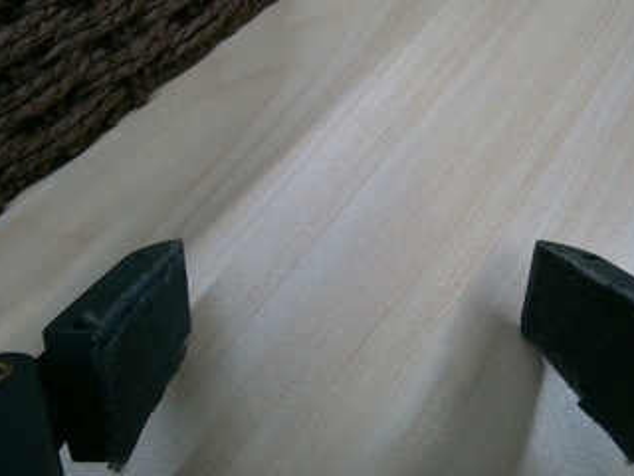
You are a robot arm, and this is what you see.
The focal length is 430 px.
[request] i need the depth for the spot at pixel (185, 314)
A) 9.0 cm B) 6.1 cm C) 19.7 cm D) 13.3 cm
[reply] A
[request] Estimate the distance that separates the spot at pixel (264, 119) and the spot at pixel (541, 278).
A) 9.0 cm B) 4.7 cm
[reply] A
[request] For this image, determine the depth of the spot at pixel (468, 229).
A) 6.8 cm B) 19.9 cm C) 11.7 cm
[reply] C
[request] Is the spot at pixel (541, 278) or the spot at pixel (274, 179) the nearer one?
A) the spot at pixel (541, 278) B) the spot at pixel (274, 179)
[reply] A
